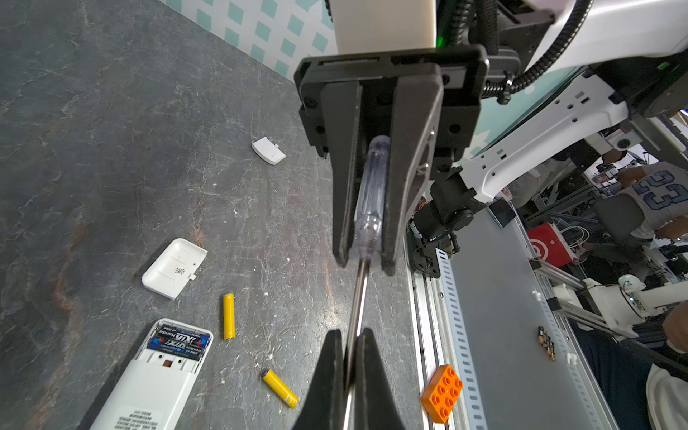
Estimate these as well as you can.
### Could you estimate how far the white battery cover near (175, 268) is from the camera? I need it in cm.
25.9

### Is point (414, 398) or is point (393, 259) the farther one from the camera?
point (414, 398)

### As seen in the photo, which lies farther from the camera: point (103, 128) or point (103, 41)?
point (103, 41)

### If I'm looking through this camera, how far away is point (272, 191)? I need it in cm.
38.0

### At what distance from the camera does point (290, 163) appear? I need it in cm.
43.2

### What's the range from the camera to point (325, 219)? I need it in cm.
40.7

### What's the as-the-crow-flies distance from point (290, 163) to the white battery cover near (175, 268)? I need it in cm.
23.4

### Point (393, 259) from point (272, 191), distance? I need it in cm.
32.2

